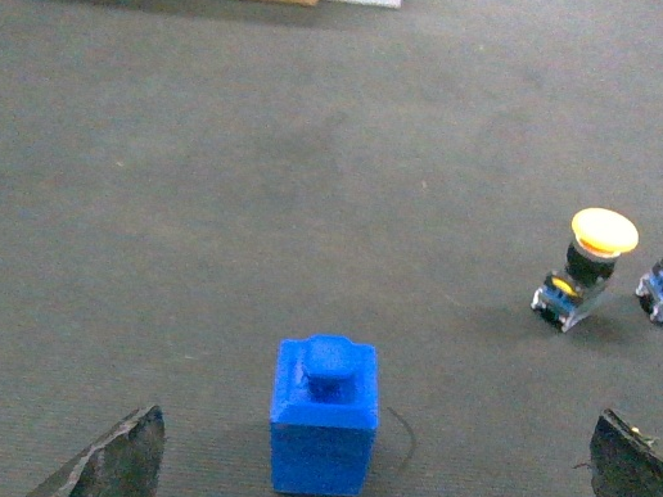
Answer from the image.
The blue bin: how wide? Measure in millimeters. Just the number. 45
